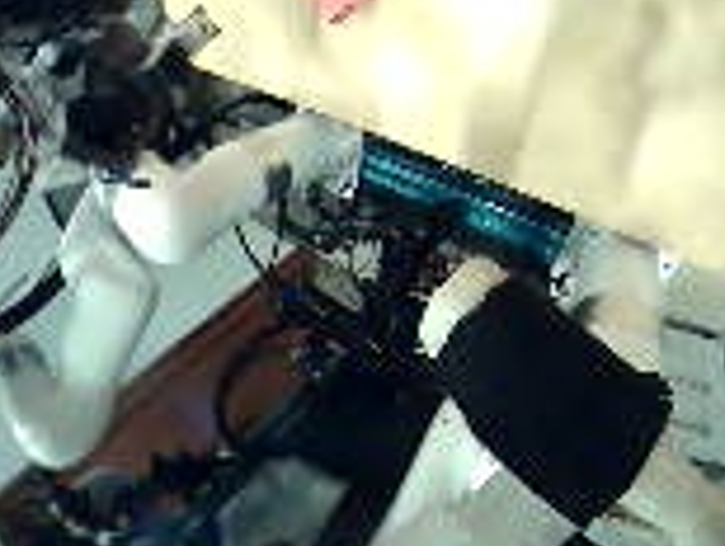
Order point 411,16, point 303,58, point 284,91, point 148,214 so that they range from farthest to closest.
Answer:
point 284,91, point 303,58, point 148,214, point 411,16

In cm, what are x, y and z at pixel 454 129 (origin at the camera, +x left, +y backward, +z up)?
(-9.9, -35.6, 15.5)

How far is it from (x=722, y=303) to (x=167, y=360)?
2205 millimetres

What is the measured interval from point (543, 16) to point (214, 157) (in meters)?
0.38

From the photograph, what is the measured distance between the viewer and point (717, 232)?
243 mm

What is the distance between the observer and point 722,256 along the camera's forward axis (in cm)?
25.1

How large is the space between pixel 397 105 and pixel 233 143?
0.689 feet

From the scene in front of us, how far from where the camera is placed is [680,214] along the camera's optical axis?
25.8 centimetres

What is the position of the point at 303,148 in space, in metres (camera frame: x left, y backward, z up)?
(0.082, -0.454, 0.162)

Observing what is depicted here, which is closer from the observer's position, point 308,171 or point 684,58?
point 684,58

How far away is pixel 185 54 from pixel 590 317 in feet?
1.34

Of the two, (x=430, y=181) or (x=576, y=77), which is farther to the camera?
(x=430, y=181)

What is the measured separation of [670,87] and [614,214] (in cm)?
14.1

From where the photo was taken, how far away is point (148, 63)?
216mm

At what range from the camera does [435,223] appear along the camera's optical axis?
1.579 feet

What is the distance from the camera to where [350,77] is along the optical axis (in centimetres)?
39.3

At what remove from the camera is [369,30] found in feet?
1.11

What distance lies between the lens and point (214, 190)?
379 millimetres

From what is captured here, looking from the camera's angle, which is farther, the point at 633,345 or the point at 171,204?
the point at 171,204

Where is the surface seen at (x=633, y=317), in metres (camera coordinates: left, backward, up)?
(-0.225, -0.254, -0.051)

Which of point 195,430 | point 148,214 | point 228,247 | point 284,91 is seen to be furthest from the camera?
point 228,247

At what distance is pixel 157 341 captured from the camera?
1.60 m

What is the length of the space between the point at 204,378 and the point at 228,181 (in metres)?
1.47
